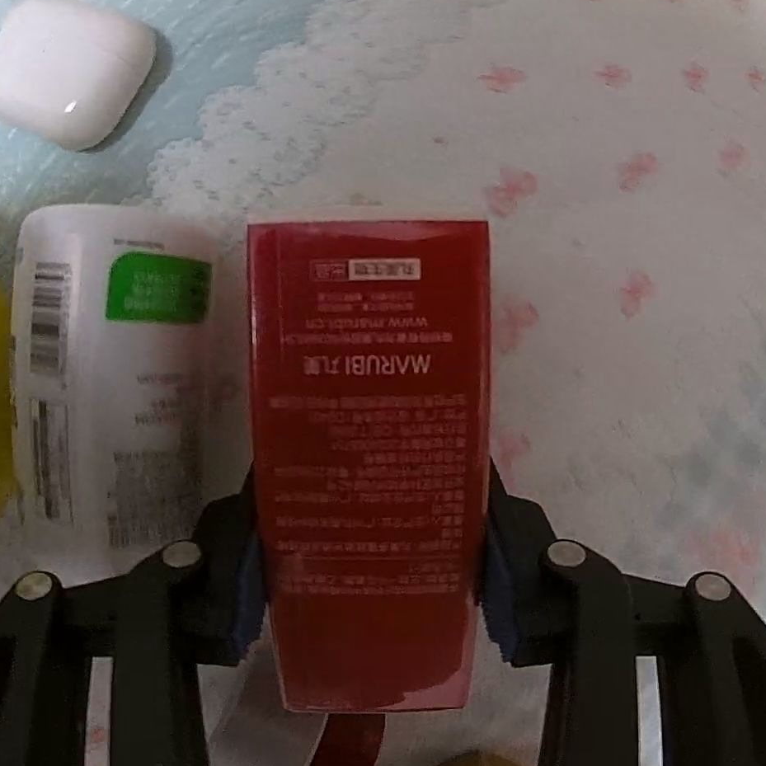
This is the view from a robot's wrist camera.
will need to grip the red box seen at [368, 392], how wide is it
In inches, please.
roughly 1.6 in
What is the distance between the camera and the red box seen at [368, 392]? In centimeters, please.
Roughly 8.4 cm.
